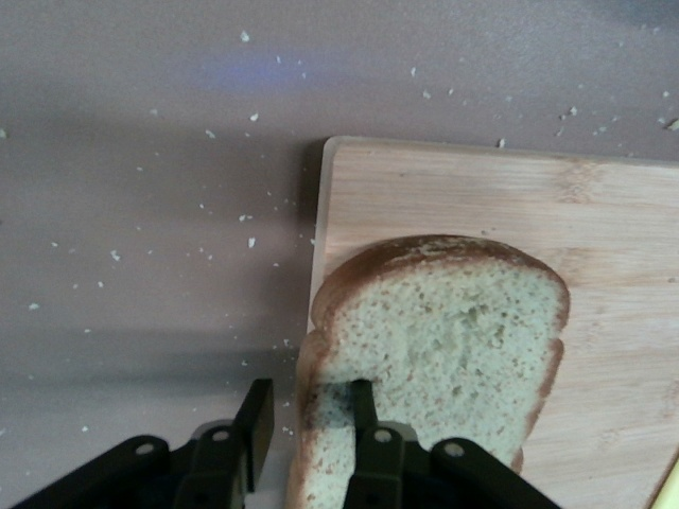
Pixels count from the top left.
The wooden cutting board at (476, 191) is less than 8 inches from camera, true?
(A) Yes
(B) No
(A)
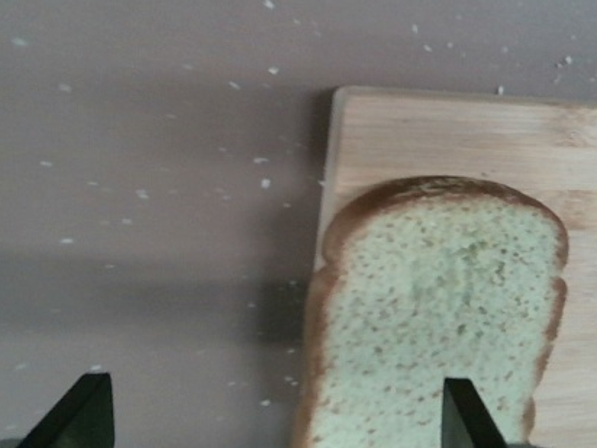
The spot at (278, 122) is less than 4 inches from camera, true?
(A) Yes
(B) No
(B)
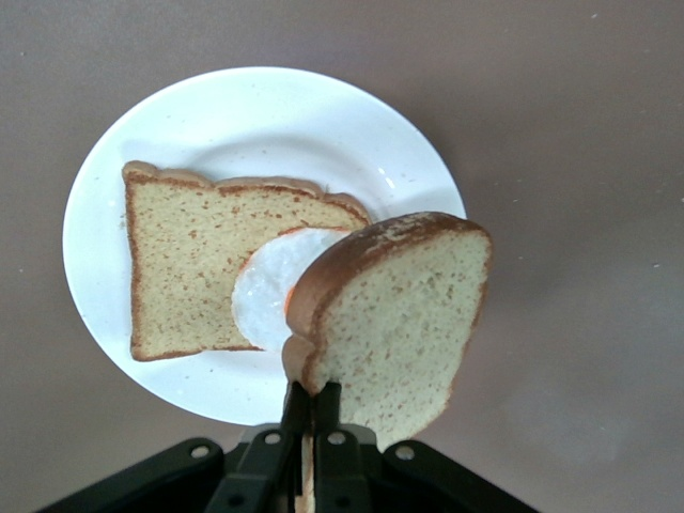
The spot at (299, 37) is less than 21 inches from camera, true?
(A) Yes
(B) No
(A)
